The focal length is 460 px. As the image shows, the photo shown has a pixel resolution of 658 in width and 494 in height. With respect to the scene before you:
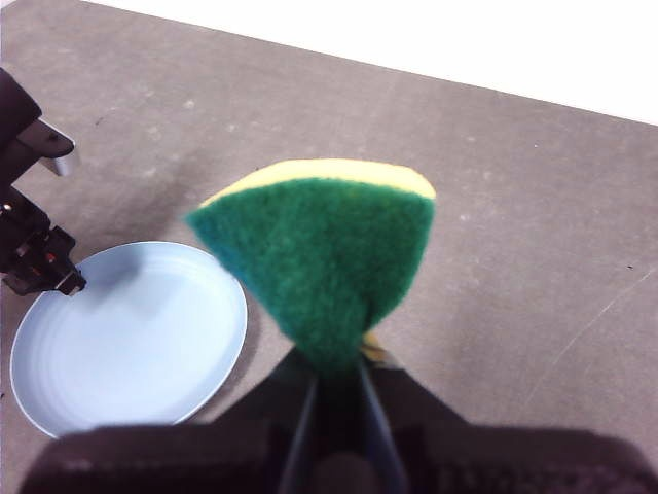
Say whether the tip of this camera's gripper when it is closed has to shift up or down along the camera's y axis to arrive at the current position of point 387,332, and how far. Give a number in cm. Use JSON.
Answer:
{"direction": "down", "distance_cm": 6.0}

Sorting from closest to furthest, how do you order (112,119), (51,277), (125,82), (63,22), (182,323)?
(51,277) → (182,323) → (112,119) → (125,82) → (63,22)

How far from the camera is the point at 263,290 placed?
103 mm

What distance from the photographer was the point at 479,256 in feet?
1.698

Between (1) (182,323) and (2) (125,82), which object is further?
(2) (125,82)

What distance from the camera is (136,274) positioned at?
1.552ft

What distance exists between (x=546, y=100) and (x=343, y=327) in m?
0.721

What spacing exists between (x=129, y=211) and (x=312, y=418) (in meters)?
0.510

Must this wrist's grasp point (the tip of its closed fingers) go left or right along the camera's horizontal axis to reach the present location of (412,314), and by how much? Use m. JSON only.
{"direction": "right", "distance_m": 0.077}

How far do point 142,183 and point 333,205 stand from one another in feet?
1.725

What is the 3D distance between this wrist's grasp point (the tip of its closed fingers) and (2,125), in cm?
30.0

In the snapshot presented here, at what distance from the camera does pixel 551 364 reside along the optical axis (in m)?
0.442

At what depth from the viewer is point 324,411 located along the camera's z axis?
107 mm

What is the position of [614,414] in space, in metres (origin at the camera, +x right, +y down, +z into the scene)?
(0.247, 0.150, 0.415)

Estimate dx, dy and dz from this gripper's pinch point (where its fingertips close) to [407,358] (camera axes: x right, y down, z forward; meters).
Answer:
(0.067, 0.081, 0.306)

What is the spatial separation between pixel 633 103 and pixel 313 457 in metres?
0.758

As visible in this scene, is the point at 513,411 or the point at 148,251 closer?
the point at 513,411

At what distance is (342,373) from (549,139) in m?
0.645

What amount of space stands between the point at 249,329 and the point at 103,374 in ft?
0.429

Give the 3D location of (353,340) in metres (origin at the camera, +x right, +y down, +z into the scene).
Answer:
(0.004, 0.021, 0.105)

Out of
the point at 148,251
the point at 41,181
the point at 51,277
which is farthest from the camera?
the point at 41,181

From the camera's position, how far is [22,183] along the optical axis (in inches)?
21.82

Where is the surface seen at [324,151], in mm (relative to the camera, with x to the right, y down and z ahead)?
(-17, -125, 616)

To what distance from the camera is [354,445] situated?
0.104 m

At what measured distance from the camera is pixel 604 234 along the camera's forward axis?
0.545 m

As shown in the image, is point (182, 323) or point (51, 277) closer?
point (51, 277)

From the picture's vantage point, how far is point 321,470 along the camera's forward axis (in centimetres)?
8.6
